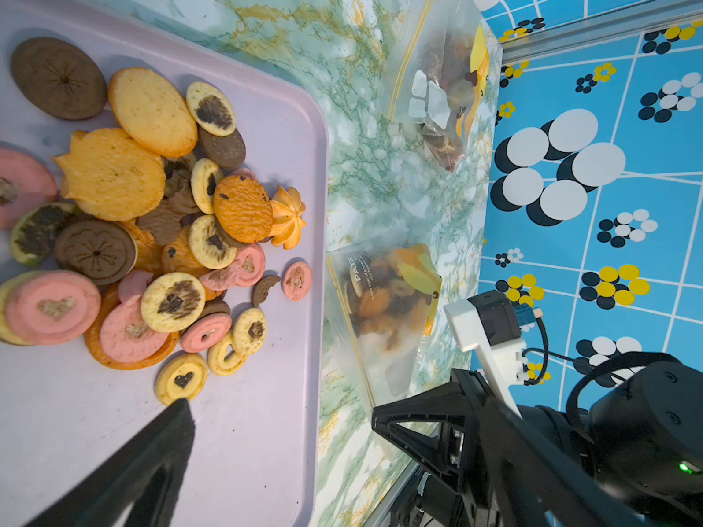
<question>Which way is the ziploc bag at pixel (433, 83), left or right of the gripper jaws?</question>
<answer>right</answer>
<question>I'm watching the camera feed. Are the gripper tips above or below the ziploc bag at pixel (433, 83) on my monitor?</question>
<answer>below</answer>
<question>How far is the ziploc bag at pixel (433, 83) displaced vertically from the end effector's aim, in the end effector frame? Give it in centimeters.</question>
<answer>9.1 cm up</answer>
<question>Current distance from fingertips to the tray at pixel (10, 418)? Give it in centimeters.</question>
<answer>about 15.4 cm</answer>
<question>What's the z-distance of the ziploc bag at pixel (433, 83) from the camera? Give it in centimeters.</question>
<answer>about 35.0 cm</answer>
